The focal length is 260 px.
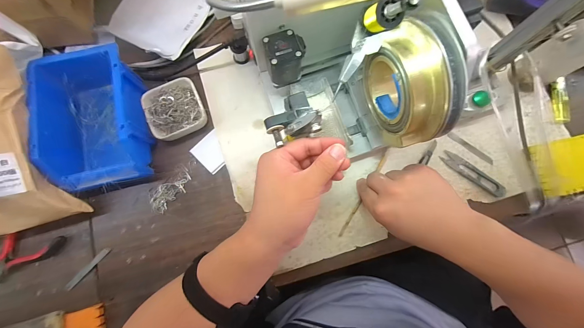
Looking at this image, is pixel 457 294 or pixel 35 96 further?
pixel 457 294

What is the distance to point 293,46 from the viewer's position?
314 millimetres

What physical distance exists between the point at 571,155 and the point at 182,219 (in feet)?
1.937

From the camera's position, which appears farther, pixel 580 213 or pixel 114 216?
pixel 580 213

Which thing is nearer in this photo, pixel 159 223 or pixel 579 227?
pixel 159 223

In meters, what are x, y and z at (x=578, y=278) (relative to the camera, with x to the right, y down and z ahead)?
(0.270, 0.108, 0.243)

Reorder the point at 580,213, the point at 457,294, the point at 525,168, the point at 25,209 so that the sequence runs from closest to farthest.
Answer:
the point at 25,209
the point at 525,168
the point at 457,294
the point at 580,213

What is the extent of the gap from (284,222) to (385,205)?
0.121 m

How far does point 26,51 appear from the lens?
338 millimetres

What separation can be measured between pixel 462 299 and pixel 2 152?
727 millimetres

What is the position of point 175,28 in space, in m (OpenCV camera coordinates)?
(-0.191, -0.223, 0.423)

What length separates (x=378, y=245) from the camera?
1.224 feet

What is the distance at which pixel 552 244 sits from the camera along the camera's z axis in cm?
102.1

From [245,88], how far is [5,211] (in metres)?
0.361

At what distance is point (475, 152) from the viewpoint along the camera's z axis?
402mm

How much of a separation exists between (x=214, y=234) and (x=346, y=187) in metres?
0.210

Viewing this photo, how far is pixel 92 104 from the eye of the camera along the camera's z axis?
1.328ft

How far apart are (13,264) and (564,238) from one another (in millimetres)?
1613

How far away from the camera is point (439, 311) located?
43.0 cm

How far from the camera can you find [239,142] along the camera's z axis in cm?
40.4

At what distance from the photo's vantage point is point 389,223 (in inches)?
11.73

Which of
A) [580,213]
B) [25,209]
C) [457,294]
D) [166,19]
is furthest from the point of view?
[580,213]

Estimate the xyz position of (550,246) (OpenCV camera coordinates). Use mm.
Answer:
(1028, 328, 1021)
